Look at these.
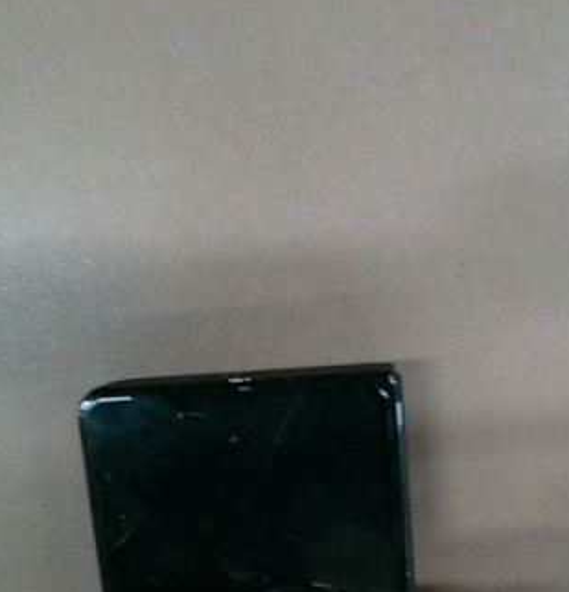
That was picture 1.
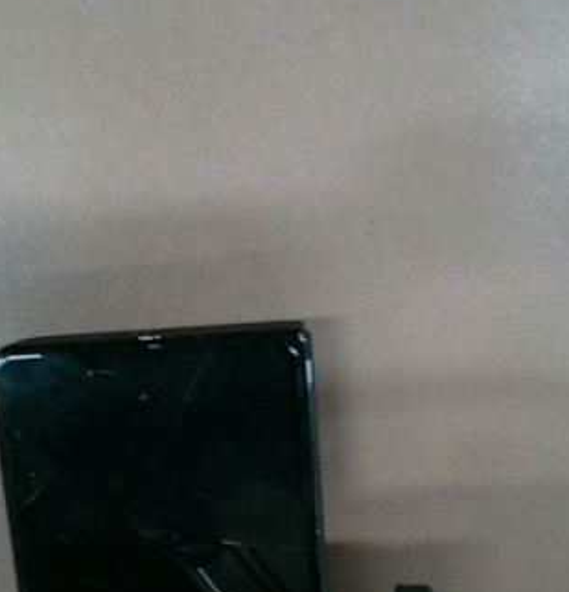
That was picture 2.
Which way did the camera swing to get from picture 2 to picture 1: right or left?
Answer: Left
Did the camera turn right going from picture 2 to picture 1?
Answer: No
